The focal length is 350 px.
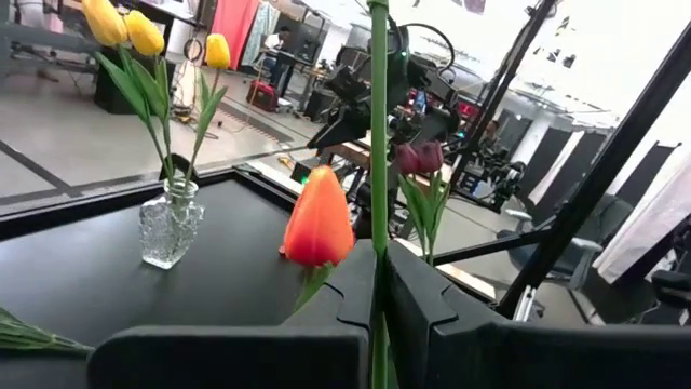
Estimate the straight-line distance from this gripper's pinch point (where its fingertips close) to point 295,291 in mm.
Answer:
522

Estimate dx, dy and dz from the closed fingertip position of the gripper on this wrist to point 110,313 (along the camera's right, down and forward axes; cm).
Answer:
(-29.9, 12.3, 31.2)

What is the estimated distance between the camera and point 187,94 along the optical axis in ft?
14.004

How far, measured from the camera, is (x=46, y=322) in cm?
38.2

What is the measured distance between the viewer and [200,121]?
1.591 feet

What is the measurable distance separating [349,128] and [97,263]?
411mm

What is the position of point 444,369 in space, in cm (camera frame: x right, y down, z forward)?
(1.5, 2.6, 5.3)

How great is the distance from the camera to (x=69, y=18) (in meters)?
3.142

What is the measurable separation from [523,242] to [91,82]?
4374 millimetres

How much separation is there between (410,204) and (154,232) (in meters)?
0.370

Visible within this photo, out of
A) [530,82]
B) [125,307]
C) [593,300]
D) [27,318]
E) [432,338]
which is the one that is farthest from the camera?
[530,82]

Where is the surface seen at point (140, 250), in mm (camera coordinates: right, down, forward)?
(-318, 81, 534)

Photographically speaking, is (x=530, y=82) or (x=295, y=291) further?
(x=530, y=82)

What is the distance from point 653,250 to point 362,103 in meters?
3.561

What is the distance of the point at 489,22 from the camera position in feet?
15.361

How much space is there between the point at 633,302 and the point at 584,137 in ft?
8.457

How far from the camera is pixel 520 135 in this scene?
189.04 inches

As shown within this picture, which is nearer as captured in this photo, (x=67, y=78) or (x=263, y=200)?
(x=263, y=200)

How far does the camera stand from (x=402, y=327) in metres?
0.077

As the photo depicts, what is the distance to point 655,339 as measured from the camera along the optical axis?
35mm

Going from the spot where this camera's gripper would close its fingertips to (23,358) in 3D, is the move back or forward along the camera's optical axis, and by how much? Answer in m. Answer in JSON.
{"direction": "forward", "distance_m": 0.234}

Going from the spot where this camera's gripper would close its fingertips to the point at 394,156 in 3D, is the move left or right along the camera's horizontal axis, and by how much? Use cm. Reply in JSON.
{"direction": "right", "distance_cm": 6.2}

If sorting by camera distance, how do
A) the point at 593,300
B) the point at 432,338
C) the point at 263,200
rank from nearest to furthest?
the point at 432,338 → the point at 263,200 → the point at 593,300

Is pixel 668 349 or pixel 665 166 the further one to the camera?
pixel 665 166

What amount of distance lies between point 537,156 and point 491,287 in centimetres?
467.1

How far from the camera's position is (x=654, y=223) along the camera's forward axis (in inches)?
115.31

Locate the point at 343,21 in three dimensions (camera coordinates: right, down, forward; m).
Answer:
(-0.059, -2.674, 5.289)
